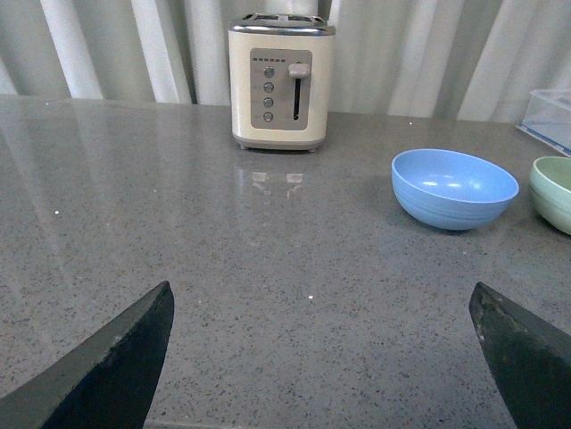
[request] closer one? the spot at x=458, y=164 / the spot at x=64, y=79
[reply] spot at x=458, y=164
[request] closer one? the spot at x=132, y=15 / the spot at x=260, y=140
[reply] spot at x=260, y=140
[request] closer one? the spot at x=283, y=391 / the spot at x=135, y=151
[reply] spot at x=283, y=391
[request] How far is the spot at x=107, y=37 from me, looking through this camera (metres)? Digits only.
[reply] 0.752
